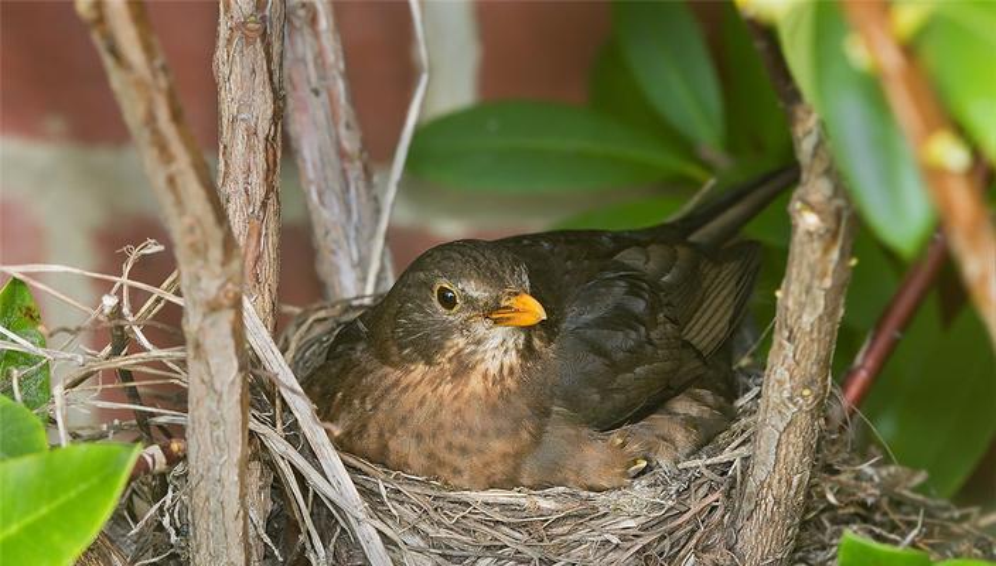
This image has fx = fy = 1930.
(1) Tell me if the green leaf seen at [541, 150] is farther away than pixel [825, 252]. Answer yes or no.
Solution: Yes.
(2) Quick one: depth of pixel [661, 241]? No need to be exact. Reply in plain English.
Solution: Maybe 33 inches.
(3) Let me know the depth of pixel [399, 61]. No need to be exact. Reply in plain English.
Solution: Its depth is about 33 inches.
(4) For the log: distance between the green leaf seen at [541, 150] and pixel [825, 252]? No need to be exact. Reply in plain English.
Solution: Just about 12 inches.
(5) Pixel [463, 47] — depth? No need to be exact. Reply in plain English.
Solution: 34 inches or so.
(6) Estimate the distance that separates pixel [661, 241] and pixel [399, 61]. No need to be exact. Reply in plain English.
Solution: Best guess: 5 inches.
